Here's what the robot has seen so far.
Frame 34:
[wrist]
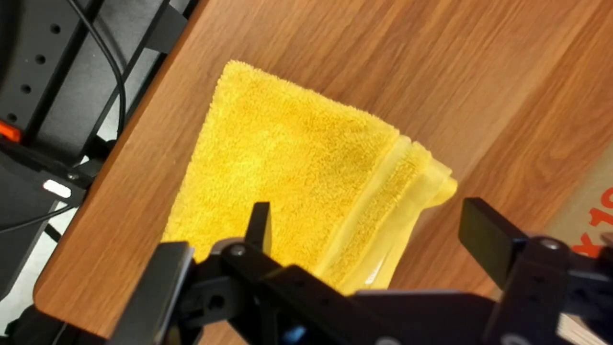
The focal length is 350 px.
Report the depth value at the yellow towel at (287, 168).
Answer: 25.3cm
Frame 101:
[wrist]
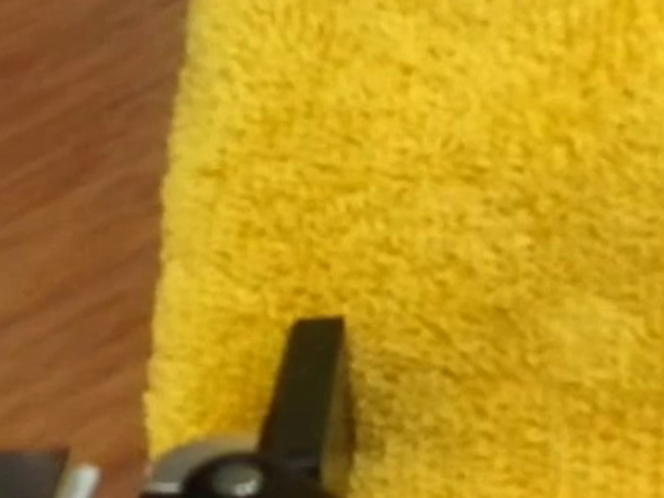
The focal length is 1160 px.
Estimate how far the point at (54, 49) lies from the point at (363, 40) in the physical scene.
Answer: 5.3cm
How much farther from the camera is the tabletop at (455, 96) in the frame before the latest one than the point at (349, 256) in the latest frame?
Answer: 9.9cm
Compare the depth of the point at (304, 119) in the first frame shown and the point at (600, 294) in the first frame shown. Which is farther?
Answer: the point at (304, 119) in the first frame shown
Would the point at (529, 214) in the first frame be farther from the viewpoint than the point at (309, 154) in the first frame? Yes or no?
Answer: yes
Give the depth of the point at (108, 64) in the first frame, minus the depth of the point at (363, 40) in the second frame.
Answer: 10.9cm
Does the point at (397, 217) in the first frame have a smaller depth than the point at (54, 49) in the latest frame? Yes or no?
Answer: no
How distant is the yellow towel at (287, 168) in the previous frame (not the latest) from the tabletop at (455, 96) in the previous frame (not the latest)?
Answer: 13.6cm
